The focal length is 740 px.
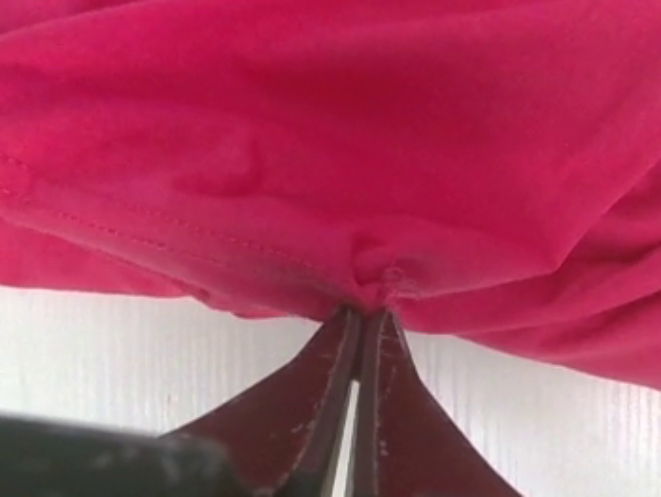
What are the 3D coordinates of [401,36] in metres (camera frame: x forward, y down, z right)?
(0.192, -0.055, 0.019)

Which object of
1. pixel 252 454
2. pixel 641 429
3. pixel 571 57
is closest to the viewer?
pixel 252 454

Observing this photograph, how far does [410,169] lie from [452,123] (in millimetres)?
16

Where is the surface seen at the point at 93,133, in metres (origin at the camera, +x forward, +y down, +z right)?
(0.196, -0.030, -0.061)

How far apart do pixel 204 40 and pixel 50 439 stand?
0.584 feet

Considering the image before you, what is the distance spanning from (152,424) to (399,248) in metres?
0.124

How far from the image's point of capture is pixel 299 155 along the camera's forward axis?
0.201m

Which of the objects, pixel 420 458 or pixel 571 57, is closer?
pixel 420 458

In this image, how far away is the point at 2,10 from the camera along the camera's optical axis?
0.780 feet

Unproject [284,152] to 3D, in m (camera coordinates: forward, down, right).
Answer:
(0.201, -0.026, -0.012)

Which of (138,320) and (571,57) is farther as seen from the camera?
(138,320)

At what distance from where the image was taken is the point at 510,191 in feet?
0.636

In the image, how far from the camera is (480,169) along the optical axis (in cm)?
19.5

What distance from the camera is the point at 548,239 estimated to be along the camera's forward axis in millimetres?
194

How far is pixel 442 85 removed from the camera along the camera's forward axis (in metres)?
0.193

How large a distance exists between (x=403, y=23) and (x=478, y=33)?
2.0 centimetres

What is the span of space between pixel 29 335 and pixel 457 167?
166 millimetres

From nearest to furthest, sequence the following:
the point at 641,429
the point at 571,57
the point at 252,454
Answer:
the point at 252,454 < the point at 571,57 < the point at 641,429

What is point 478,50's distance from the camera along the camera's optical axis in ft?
0.618

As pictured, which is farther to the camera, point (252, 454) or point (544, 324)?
point (544, 324)

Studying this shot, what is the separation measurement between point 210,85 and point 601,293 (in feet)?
0.399

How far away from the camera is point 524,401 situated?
0.762 feet

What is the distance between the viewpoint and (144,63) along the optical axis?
20.0cm
